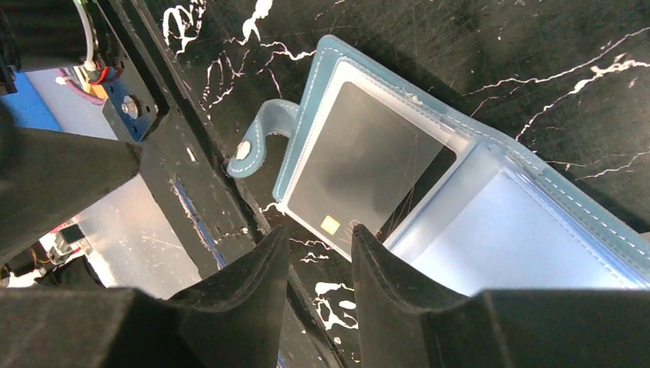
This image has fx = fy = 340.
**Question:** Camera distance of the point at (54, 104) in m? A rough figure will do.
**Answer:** 0.42 metres

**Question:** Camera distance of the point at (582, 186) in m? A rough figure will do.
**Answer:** 0.12 metres

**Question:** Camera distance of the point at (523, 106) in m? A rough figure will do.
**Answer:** 0.12 metres

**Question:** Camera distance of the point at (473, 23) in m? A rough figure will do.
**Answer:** 0.12 metres

